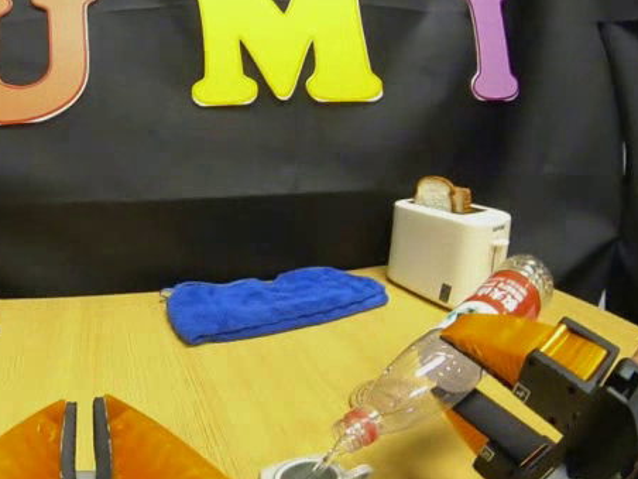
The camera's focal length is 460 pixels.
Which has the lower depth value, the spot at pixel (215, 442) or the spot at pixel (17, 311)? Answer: The spot at pixel (215, 442).
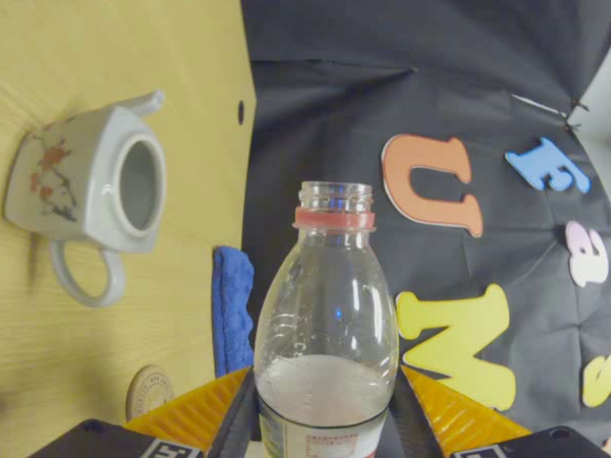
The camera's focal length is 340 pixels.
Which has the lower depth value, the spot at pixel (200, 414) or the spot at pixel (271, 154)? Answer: The spot at pixel (200, 414).
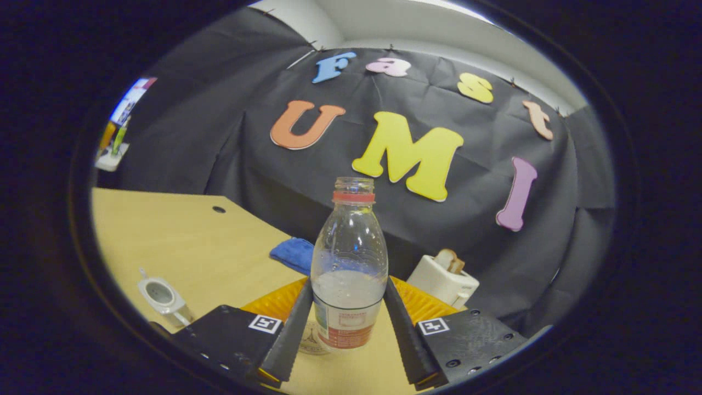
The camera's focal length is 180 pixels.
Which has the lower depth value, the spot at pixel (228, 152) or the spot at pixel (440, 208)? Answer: The spot at pixel (440, 208).
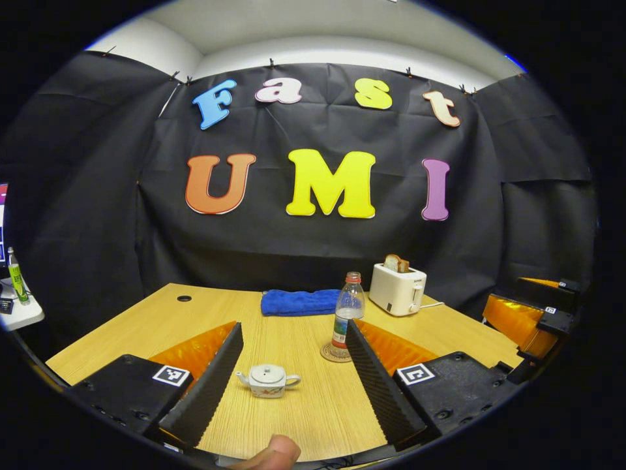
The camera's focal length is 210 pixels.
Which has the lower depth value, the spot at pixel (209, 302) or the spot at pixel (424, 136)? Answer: The spot at pixel (209, 302).
